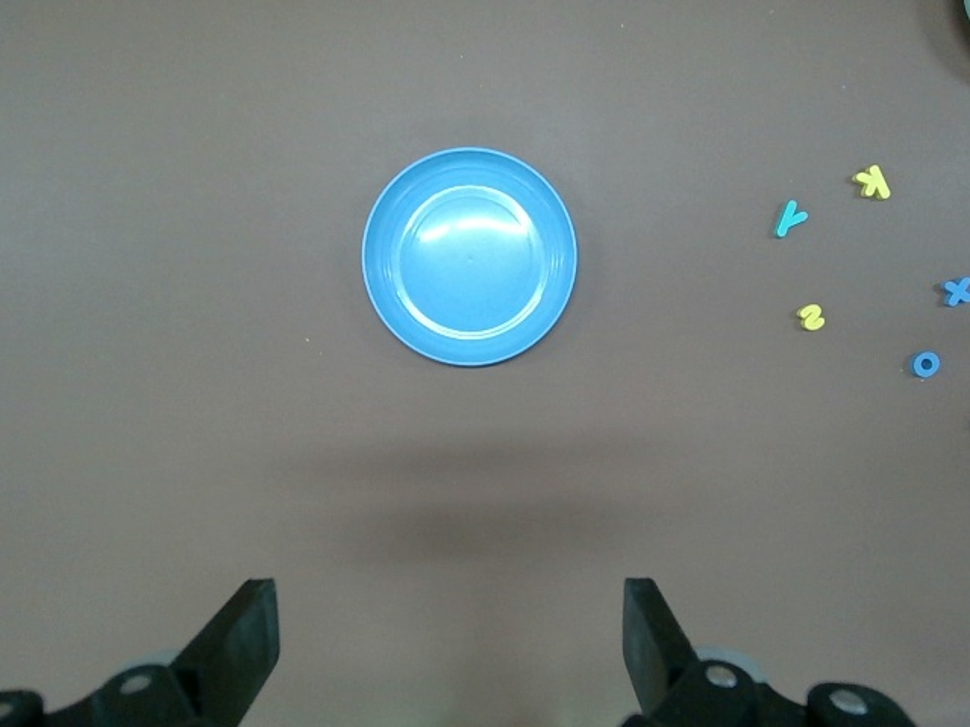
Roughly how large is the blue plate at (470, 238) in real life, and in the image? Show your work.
Actual size ≈ 19.8 cm
Edge pixels: (469, 149), (469, 365)
Size in the image = 365 - 149 = 216 px
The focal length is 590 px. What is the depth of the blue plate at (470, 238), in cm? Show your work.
Distance = focal length · actual size / size in the image = 590 · 19.8 / 216 = 54.1 cm
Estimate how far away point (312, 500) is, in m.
0.59
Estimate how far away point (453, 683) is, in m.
0.61
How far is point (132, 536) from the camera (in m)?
0.59
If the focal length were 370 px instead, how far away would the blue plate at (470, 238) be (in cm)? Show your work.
Distance = focal length · actual size / size in the image = 370 · 19.8 / 216 = 33.9 cm
